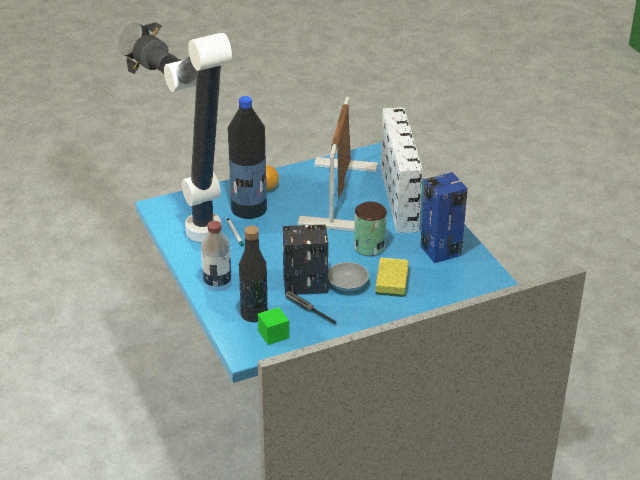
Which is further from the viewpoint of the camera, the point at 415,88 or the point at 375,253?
the point at 415,88

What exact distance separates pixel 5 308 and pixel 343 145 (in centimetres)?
129.3

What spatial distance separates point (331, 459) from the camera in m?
2.646

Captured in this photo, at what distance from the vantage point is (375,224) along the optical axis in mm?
2932

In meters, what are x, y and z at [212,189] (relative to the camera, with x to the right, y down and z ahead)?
(-0.249, -0.117, 2.961)

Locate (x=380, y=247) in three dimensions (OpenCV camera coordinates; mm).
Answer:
(141, 18, 2982)

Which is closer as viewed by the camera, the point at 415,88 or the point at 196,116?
the point at 196,116

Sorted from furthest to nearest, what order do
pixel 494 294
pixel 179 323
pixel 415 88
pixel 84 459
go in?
1. pixel 415 88
2. pixel 179 323
3. pixel 84 459
4. pixel 494 294

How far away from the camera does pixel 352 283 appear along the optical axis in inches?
114.33

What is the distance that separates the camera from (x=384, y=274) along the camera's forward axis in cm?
289.1

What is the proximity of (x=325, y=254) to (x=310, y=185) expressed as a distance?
0.443 meters

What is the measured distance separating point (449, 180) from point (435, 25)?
96.55 inches

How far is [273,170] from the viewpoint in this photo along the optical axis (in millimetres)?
3173

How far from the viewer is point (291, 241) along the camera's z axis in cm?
279.7

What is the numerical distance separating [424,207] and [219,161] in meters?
1.606

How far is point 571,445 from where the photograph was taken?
11.040 feet

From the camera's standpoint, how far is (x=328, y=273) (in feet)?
9.500
